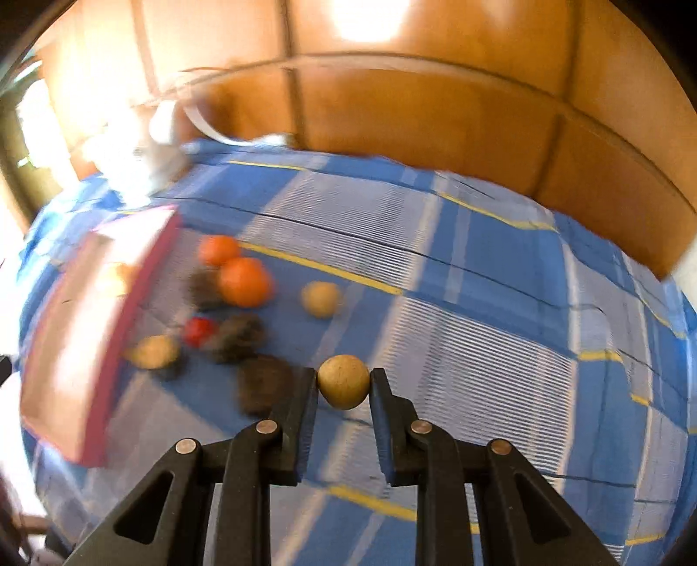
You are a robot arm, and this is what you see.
Q1. what is distance of the surface at (448, 286) to the camera
[A] 5.2 in
[B] 8.8 in
A1. B

Q2. Can you tell if the surface at (490, 446) is more than 6 in away from the camera?
[A] Yes
[B] No
A2. B

Q3. How far off is the surface at (526, 451) from whoever took this picture?
[A] 23.6 in
[B] 5.5 in
[C] 11.4 in
A3. B

Q4. Given 30 in, is the surface at (218, 207) nearer the camera than that?
[A] No
[B] Yes
A4. B

